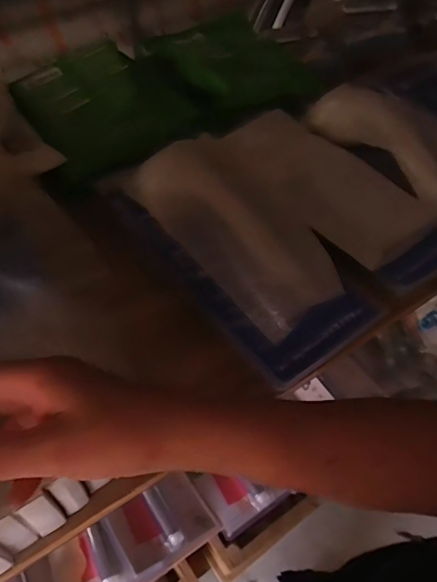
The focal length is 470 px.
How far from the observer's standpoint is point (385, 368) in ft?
3.218

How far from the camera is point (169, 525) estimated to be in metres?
0.754

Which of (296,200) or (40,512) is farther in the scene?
(296,200)

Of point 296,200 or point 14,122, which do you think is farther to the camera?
point 14,122

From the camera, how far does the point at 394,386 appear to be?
3.209 ft

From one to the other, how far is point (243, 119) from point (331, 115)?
0.399 feet

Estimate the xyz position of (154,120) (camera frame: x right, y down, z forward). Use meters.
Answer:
(-0.085, -0.229, 0.626)

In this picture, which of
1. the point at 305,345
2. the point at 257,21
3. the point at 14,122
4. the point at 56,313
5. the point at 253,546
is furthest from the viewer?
the point at 257,21

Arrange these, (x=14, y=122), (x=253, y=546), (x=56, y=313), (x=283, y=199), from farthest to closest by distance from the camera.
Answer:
1. (x=253, y=546)
2. (x=14, y=122)
3. (x=283, y=199)
4. (x=56, y=313)

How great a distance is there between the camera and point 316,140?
22.16 inches

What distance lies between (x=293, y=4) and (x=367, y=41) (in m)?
0.267

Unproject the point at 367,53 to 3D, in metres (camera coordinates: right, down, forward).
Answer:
(0.265, -0.422, 0.829)

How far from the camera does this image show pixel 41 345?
326 millimetres

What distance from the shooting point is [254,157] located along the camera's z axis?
1.707ft

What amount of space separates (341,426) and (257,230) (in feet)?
0.757

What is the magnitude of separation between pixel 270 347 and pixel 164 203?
0.599 feet

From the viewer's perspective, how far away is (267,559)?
1.251 m

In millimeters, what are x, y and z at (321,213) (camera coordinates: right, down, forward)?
(107, -80, 484)

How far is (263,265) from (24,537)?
0.290 meters

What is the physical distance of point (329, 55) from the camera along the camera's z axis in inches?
33.29

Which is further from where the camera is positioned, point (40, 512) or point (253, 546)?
point (253, 546)

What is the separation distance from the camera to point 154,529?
74.4 cm

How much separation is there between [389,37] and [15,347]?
83.1 centimetres
